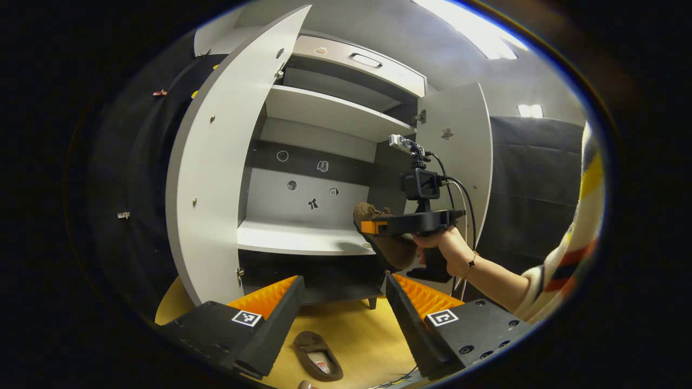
Along the viewing direction, how far away is the grey two-door shoe cabinet @ (319,113)? Round it.
=> Approximately 52 cm.
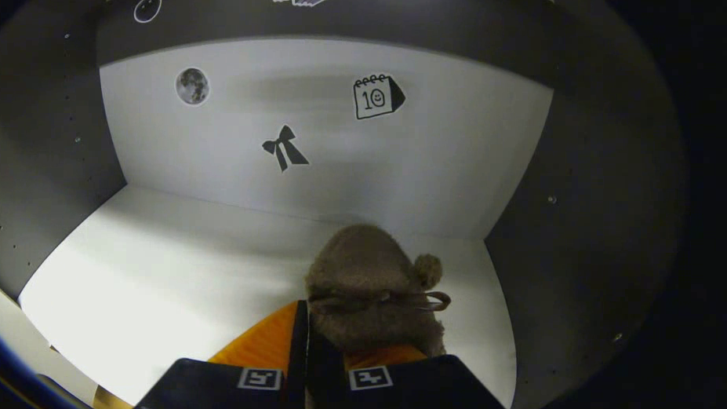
Along the viewing direction, how far away is the spot at (337,185)? Round it.
=> Approximately 25 cm.
